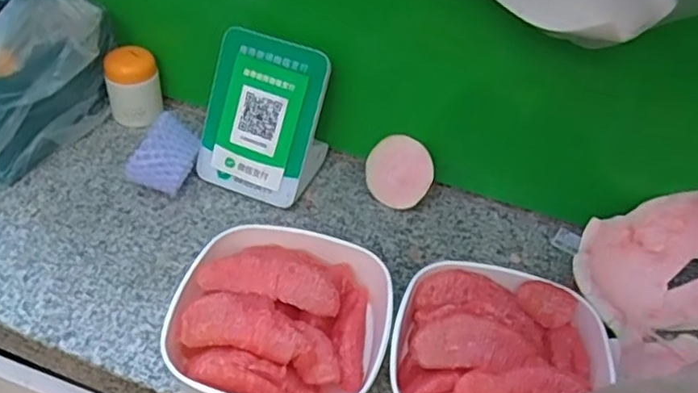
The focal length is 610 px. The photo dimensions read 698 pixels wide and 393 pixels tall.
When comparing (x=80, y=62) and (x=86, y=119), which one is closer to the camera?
(x=80, y=62)

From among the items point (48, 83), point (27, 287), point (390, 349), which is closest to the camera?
point (390, 349)

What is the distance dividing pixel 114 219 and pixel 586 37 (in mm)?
452

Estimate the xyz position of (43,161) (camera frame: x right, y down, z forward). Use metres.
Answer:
(-0.317, -0.036, 0.639)

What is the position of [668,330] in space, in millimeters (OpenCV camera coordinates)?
(283, 118, 542)

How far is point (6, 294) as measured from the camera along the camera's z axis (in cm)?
52.4

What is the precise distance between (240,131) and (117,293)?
19.4cm

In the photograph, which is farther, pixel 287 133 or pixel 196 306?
pixel 287 133

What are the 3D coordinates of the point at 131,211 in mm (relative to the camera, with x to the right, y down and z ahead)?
(-214, 15, 606)

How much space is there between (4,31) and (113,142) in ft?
0.511

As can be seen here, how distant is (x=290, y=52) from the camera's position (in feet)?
1.936

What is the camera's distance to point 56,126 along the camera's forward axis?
0.647 m

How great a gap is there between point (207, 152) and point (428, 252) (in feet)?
0.808

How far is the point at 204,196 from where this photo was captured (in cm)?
63.1

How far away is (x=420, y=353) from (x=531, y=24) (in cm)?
27.2

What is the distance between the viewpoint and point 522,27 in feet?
1.646

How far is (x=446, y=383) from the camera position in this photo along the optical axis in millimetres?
451

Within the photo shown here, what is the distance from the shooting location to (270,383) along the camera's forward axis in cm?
42.8

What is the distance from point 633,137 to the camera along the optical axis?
0.604 m

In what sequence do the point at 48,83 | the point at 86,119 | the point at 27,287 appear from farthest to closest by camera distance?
the point at 86,119
the point at 48,83
the point at 27,287

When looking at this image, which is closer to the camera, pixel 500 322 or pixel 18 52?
pixel 500 322

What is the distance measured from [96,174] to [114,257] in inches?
4.60

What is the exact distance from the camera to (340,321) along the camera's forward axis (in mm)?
487
